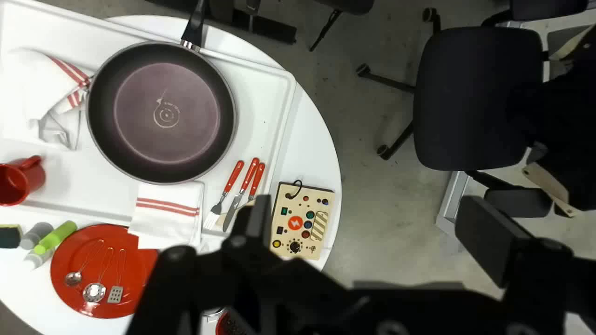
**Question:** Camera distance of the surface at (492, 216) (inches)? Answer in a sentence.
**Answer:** Relative to the camera, the surface at (492, 216) sits at a depth of 5.4in.

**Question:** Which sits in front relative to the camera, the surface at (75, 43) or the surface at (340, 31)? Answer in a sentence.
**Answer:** In this photo, of the surface at (75, 43) and the surface at (340, 31), the one closer to the camera is the surface at (75, 43).

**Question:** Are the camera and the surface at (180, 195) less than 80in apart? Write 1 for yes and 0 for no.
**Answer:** 1

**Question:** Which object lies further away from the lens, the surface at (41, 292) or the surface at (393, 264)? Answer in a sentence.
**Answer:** Checking the surface at (41, 292) against the surface at (393, 264), the farther from the camera turns out to be the surface at (393, 264).

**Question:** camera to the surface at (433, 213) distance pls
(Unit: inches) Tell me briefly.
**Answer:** The surface at (433, 213) appears at a camera distance of 69.0in.

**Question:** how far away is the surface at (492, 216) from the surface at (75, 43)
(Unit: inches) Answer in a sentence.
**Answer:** The segment joining the surface at (75, 43) and the surface at (492, 216) has a length of 33.6in.

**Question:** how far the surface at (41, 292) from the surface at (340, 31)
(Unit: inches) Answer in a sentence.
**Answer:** The vector from the surface at (41, 292) to the surface at (340, 31) has a length of 54.4in.

